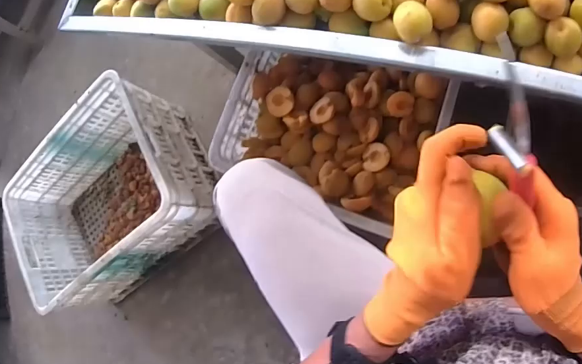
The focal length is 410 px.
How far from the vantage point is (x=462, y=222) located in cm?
22.7

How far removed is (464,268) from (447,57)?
24.4 centimetres

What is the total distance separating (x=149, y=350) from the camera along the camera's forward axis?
971 mm

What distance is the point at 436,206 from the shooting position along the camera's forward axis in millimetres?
239

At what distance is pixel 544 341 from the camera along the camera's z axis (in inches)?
10.08

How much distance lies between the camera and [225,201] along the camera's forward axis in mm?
525

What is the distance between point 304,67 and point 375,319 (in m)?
0.521

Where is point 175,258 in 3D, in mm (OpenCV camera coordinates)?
(-282, 190, 953)

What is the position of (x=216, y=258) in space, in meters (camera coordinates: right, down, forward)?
(-0.171, 0.174, 0.902)

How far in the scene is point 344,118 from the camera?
0.653 m

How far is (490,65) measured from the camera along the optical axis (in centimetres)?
36.7

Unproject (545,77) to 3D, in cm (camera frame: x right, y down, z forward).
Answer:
(26.1, -10.3, 34.7)

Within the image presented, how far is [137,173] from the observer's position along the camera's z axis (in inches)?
39.62

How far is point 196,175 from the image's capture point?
865mm
